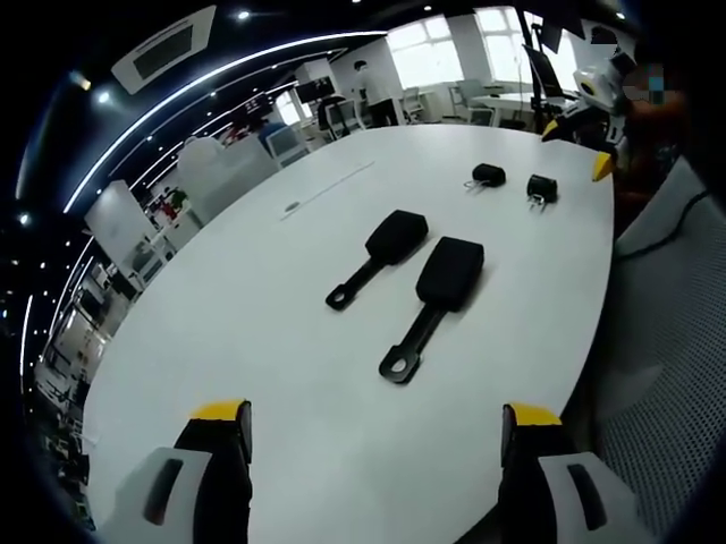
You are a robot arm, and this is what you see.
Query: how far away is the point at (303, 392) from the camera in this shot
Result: 8.3 inches
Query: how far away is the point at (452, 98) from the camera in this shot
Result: 115.3 inches
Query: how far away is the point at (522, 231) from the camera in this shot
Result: 10.1 inches
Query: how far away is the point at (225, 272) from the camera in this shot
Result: 17.2 inches
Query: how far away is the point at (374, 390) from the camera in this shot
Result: 7.6 inches
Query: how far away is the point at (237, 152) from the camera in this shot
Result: 35.2 inches
